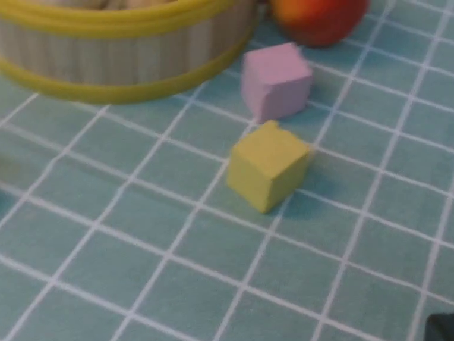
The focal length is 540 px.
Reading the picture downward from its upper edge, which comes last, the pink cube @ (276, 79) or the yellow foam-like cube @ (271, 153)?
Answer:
the yellow foam-like cube
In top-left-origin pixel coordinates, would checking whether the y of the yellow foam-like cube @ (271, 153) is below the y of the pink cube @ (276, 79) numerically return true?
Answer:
no
